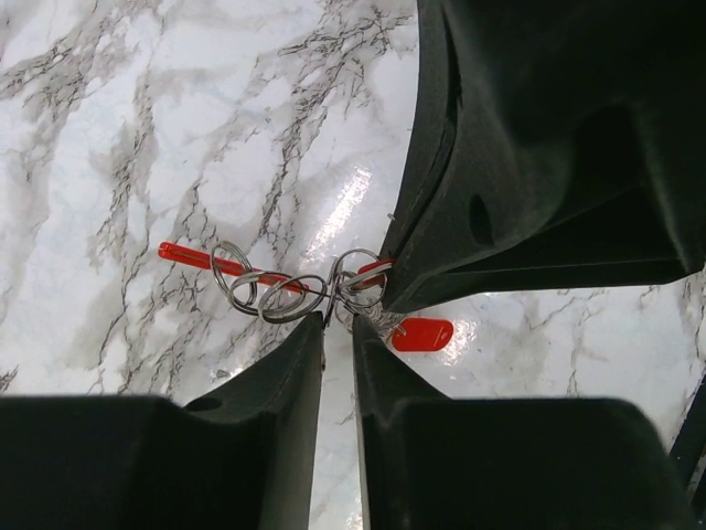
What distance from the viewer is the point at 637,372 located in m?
0.288

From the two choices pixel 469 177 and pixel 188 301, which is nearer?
pixel 469 177

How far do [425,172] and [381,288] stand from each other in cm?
5.5

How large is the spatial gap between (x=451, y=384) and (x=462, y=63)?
251mm

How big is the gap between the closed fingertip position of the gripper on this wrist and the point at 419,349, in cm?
13.2

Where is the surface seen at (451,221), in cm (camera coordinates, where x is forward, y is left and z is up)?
(7.6, -1.7, 0.9)

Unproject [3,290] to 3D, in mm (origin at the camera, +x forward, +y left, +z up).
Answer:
(254, 210, -12)

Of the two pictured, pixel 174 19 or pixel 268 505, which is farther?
pixel 174 19

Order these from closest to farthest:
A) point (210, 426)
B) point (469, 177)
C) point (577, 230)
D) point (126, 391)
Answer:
point (210, 426) → point (469, 177) → point (577, 230) → point (126, 391)

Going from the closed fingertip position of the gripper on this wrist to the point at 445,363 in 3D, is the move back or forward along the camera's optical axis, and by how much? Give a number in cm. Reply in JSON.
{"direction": "forward", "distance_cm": 12.6}

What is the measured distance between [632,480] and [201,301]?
262 millimetres

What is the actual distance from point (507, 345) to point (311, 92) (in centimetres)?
21.3

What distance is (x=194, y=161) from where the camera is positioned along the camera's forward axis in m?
0.276

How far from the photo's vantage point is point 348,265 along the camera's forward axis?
27.7 cm

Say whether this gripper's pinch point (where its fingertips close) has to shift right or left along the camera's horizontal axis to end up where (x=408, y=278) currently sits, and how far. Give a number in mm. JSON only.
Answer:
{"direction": "right", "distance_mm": 20}

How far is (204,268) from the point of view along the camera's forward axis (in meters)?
0.267

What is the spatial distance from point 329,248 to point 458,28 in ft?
0.780

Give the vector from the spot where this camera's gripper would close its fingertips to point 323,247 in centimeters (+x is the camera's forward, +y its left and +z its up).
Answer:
(12.8, 1.4, 3.3)

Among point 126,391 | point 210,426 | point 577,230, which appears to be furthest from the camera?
point 126,391

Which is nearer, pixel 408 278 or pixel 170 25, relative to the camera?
pixel 408 278

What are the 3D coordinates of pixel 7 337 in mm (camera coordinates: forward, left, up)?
(251, 205, -39)

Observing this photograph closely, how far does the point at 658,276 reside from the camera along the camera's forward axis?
0.310 ft

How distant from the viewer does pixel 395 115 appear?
29.5 cm

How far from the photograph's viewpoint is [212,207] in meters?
0.274

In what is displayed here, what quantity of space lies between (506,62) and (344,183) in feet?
0.817

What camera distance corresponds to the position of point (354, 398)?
26.7cm

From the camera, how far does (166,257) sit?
265 millimetres
